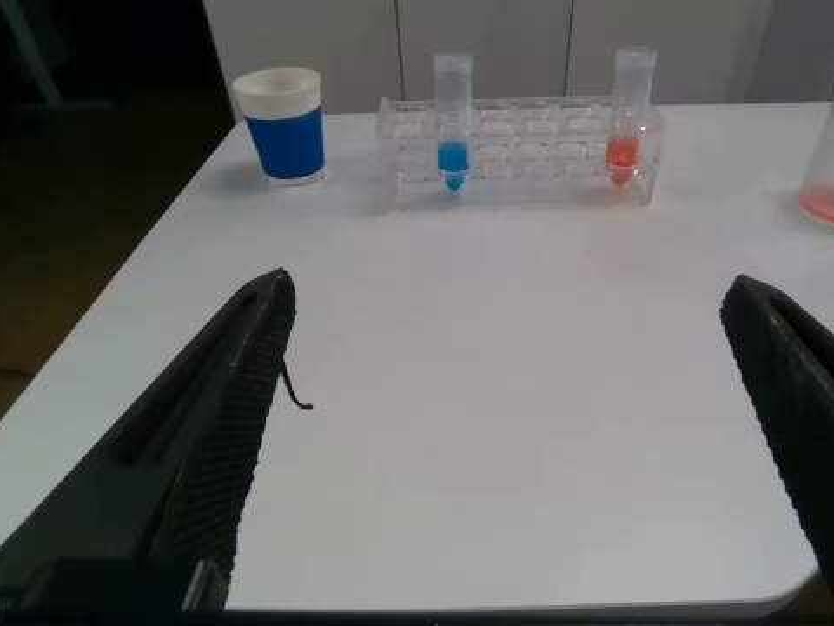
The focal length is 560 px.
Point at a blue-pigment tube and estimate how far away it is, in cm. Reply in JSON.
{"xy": [452, 63], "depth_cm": 45.4}
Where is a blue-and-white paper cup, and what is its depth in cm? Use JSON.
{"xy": [278, 96], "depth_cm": 47.7}
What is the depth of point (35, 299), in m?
1.702
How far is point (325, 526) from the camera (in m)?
0.267
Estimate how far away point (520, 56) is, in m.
1.339
